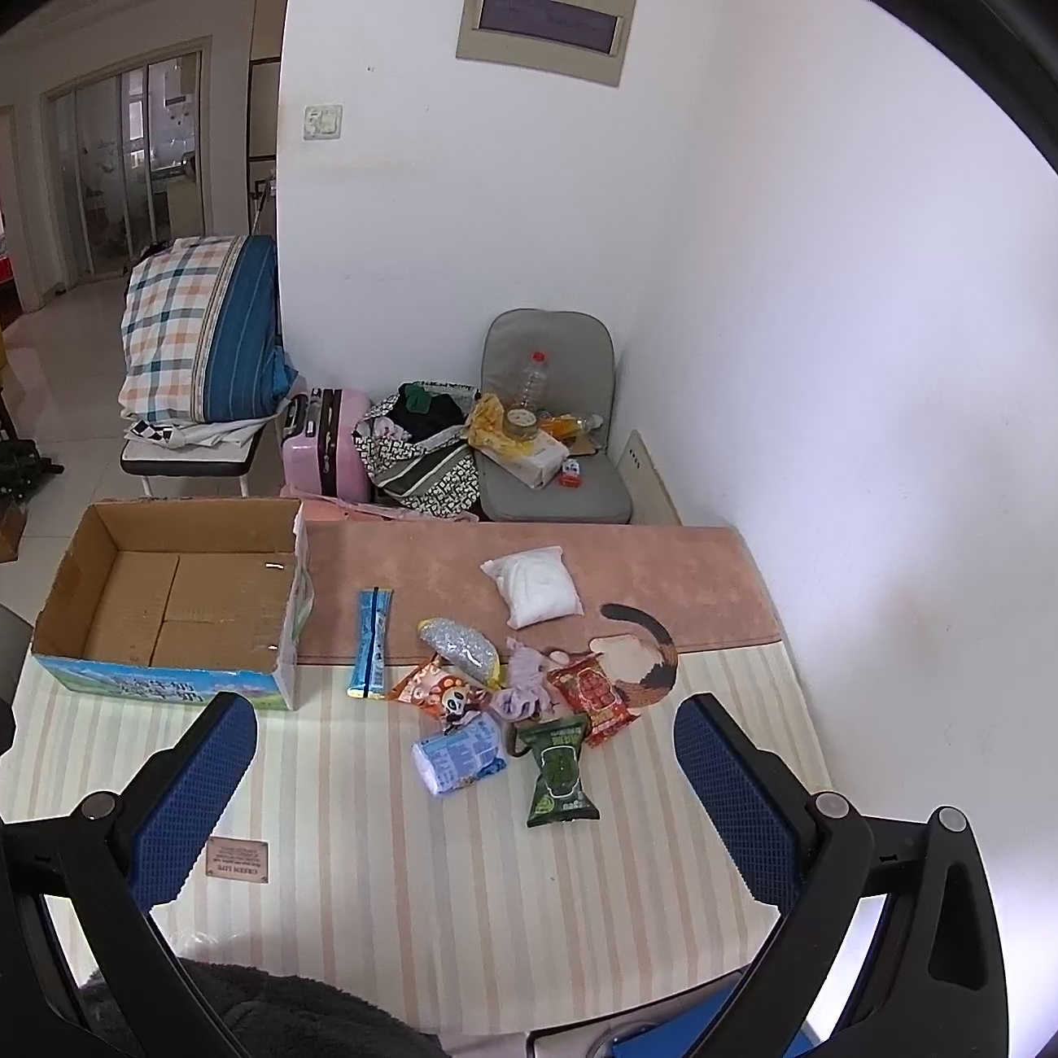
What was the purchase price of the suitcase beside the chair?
The photo cannot show its price.
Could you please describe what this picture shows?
A two-jawed gripper with blue pads is held above a striped table covering on which lie an open cardboard box and several colourful packets, with chairs, a suitcase and bags against a white wall behind.
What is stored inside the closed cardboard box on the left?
The box is open and appears empty.
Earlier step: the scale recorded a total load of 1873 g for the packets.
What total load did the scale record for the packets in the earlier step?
1873 g
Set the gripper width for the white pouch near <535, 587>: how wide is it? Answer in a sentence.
In reality, the white pouch near <535, 587> is 10.0 cm wide.
